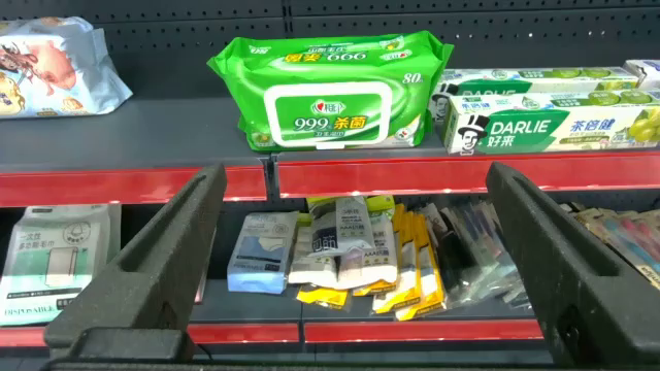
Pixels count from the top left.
Please estimate the real-world length of the green pack seen at [331, 92], taking its longest visible dimension. [cm] A rough figure will do. Format: JSON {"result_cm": 19}
Tell me how wide the green pack seen at [331, 92] is. [cm] A rough figure will do. Format: JSON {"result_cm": 11}
What's the depth to the green pack seen at [331, 92]? [cm] A rough figure will do. Format: JSON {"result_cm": 31}
